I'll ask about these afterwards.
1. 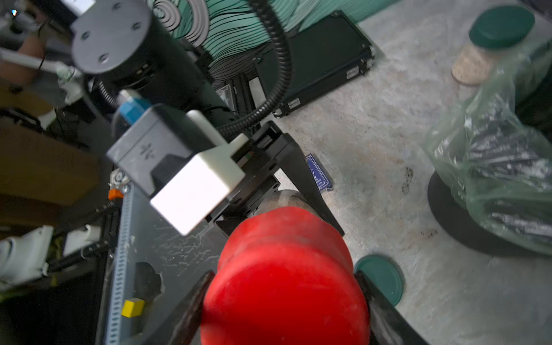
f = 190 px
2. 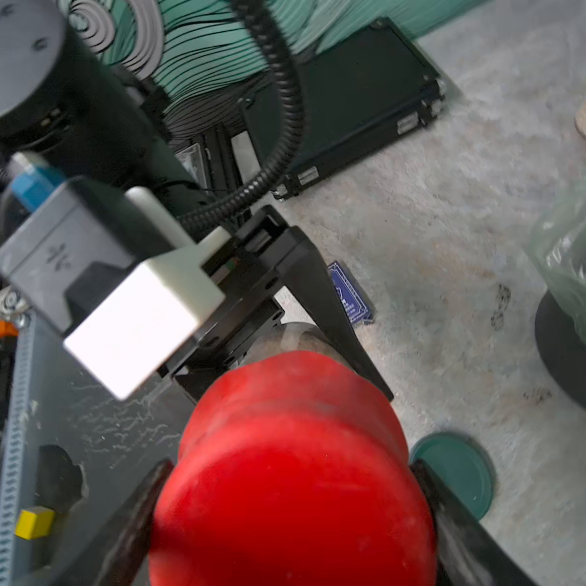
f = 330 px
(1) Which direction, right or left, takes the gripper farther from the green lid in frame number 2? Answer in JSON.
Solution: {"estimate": "left"}
